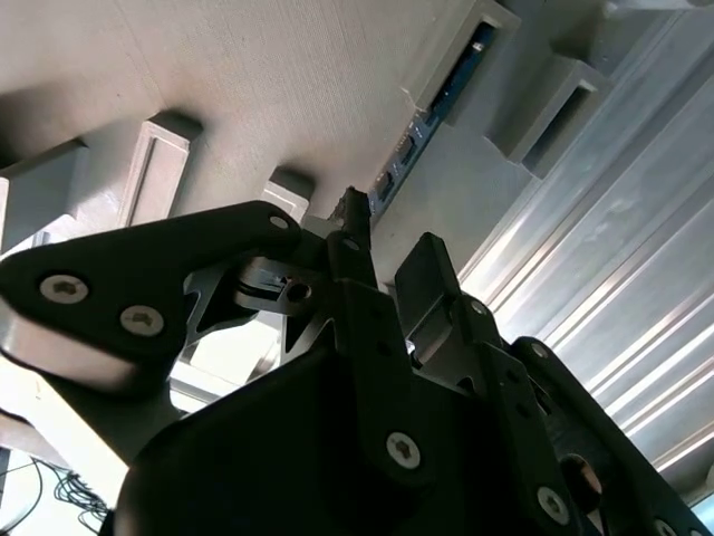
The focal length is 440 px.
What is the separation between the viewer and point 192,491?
0.177 feet

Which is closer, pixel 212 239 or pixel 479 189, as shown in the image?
pixel 212 239

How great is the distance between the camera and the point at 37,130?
0.554ft

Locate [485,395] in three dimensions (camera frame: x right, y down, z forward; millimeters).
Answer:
(27, 27, 90)

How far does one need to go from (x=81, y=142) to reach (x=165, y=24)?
59mm

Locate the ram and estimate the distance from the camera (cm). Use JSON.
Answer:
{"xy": [432, 111], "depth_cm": 14.1}

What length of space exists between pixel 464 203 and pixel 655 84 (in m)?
0.08

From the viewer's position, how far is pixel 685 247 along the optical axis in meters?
0.19

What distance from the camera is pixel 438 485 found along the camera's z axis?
0.07 metres

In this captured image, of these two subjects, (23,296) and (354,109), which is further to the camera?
(354,109)

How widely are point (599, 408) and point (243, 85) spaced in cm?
15.0

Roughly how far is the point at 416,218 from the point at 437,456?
0.396 feet

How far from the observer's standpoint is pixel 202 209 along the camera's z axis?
183mm

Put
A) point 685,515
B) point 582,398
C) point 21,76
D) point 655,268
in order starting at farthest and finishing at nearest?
point 655,268
point 21,76
point 582,398
point 685,515

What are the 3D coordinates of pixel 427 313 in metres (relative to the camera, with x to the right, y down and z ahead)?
(0.021, 0.014, 0.131)

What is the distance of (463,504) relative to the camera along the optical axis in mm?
69

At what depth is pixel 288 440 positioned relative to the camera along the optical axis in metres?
0.07

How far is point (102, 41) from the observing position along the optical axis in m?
0.15
